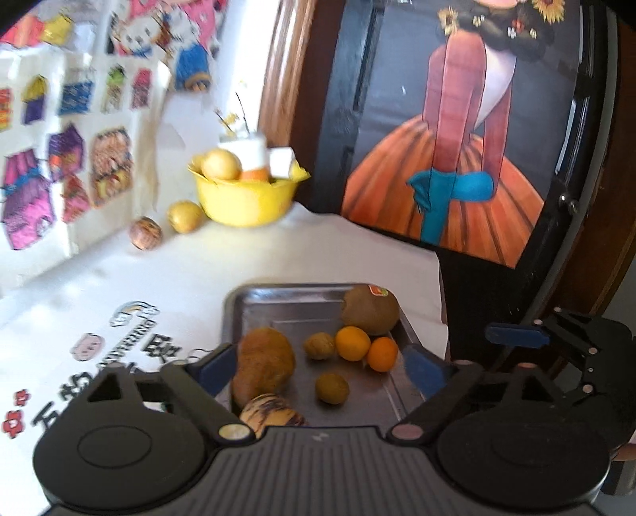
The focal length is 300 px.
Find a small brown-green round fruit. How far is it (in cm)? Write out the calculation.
Location: (332, 387)
Endpoints: (315, 388), (349, 388)
Apparent size = 349 - 315 = 34 px
Real size: about 2.8 cm
Depth = focal length * real size / apparent size = 300 * 2.8 / 34 = 24.7 cm
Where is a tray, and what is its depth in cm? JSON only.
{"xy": [299, 310], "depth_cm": 34.2}
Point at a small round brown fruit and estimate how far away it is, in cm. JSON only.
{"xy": [146, 235], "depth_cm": 36.8}
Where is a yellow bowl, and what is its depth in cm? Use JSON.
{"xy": [233, 203], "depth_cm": 43.9}
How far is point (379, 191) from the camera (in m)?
0.79
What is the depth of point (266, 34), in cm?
44.2
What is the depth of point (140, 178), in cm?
37.7
